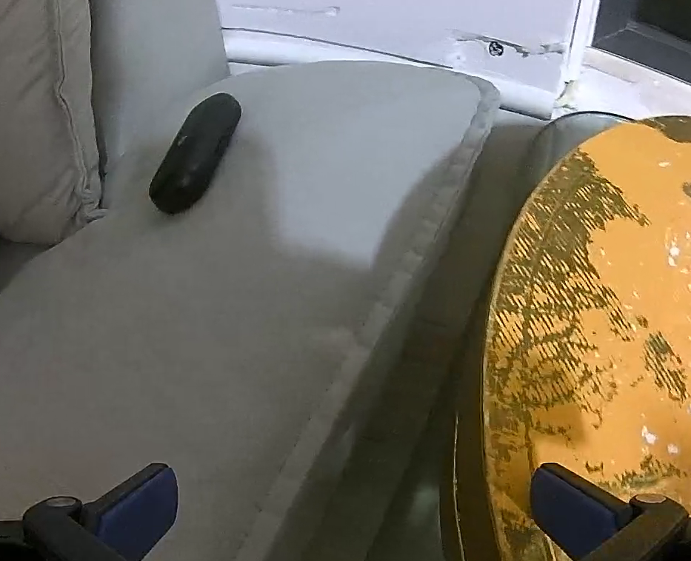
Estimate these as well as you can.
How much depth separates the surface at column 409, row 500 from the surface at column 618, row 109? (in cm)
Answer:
15.8
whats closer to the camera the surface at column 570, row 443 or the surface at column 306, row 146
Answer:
surface at column 570, row 443
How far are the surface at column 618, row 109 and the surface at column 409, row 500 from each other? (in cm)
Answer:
38.9
